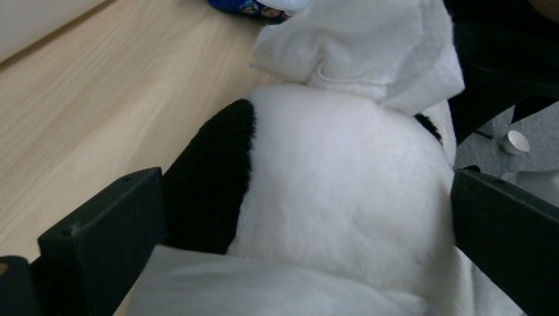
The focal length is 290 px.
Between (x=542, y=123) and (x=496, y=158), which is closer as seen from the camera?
(x=496, y=158)

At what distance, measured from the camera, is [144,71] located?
0.842 ft

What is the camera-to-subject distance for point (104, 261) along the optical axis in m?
0.06

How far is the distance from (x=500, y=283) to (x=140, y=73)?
0.28 meters

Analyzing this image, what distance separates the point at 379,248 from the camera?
0.09 meters

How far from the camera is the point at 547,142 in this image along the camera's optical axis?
1.39 meters

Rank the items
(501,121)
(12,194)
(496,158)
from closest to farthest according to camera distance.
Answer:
(12,194), (496,158), (501,121)

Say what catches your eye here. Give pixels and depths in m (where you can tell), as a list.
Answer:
- white wipe (368,45)
- panda (330,191): 0.092 m

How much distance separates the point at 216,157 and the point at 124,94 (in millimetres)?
181

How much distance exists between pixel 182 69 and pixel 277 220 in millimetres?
225

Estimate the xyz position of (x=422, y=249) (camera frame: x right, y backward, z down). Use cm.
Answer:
(4.4, -8.8, 2.8)

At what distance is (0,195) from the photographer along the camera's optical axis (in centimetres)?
18.7

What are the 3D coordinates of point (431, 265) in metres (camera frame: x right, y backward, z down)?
(0.047, -0.087, 0.033)

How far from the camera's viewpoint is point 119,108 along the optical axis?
23.5 cm

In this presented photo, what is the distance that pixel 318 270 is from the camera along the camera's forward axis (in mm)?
84

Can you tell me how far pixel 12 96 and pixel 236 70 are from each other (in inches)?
7.06

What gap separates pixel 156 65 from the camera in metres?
0.26

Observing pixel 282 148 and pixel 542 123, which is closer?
pixel 282 148
